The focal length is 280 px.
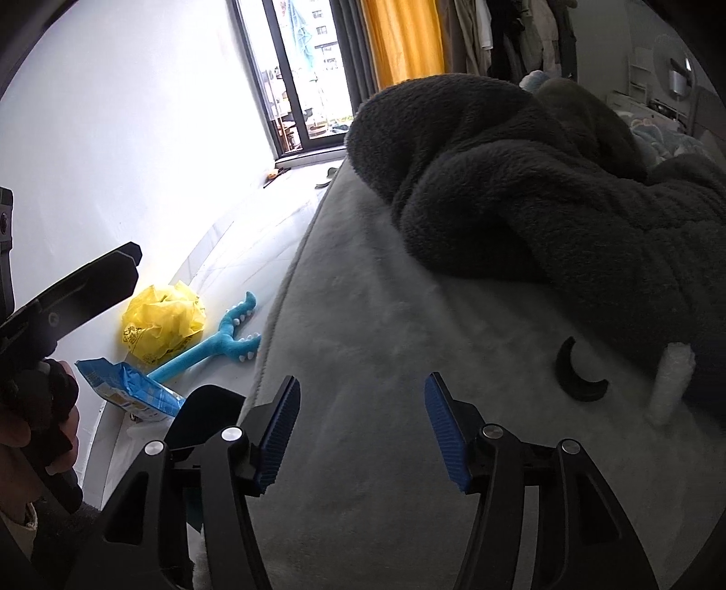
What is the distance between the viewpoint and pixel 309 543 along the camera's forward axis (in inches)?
4.09

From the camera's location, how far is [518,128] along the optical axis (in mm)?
195

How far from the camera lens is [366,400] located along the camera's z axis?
0.548ft

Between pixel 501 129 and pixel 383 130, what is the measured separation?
113 millimetres

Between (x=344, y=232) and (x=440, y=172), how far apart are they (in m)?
0.16

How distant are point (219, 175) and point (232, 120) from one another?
1.492 ft

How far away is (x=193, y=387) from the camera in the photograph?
2.368 feet

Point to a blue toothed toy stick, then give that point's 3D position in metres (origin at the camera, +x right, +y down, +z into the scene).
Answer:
(218, 345), at (-0.447, 0.153, 0.769)

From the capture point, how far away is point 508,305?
0.695 ft

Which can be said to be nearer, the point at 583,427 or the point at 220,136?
the point at 583,427

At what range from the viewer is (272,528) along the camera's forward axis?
0.369 feet

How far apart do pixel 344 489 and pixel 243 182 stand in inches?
73.58

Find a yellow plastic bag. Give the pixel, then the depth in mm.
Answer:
[161, 325], 763 mm

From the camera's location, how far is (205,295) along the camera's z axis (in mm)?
1040

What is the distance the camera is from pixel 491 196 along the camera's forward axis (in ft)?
0.55

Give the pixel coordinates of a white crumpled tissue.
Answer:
(672, 382)

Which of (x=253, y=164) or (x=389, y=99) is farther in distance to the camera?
(x=253, y=164)

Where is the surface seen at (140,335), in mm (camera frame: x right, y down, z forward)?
(-756, 128, 718)

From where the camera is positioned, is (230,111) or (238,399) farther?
(230,111)

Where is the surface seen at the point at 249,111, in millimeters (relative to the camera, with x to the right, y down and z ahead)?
(-824, -1350, 1598)

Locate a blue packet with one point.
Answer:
[127,391]
